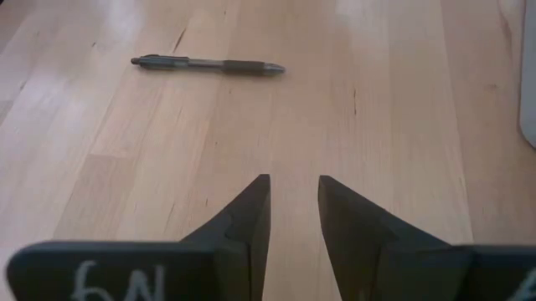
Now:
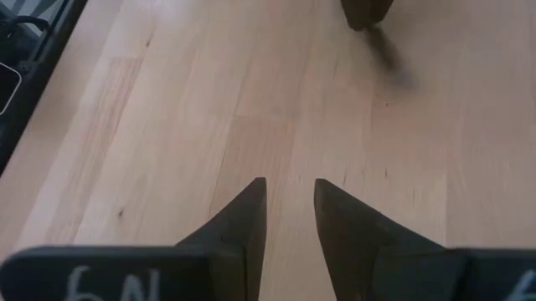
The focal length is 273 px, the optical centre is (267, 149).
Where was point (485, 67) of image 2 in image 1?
[293, 111]
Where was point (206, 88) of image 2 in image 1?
[67, 129]
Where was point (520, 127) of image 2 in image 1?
[312, 160]
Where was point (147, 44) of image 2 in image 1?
[20, 89]
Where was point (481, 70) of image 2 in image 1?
[291, 113]
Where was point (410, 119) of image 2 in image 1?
[231, 155]
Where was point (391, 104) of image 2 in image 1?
[218, 142]
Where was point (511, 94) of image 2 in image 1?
[309, 133]
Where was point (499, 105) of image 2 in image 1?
[299, 142]
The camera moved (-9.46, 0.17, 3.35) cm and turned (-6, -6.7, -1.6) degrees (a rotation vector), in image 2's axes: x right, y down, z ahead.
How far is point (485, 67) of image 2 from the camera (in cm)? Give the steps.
Same point in image 1: (293, 111)
Lens distortion: small
Without the rotation = (293, 111) rotated by (6, 6.7, 1.6) degrees = (328, 82)
Disparity in x = 328 - 485 = -157 px
Pixels from centre = 328 - 267 = 61 px
Depth = (focal length * move right - pixels from centre * move ahead) / disparity = (273 * (-9.46) - 61 * 3.35) / (-157) = (-2582.58 - 204.35) / (-157) = -2786.93 / (-157) = 17.8 cm
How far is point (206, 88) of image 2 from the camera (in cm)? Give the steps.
Same point in image 1: (67, 129)
Lens distortion: small
Without the rotation = (67, 129) rotated by (6, 6.7, 1.6) degrees = (111, 98)
Disparity in x = 111 - 206 = -95 px
Pixels from centre = 111 - 267 = -156 px
Depth = (focal length * move right - pixels from centre * move ahead) / disparity = (273 * (-9.46) - (-156) * 3.35) / (-95) = (-2582.58 - (-522.6)) / (-95) = -2059.98 / (-95) = 21.7 cm
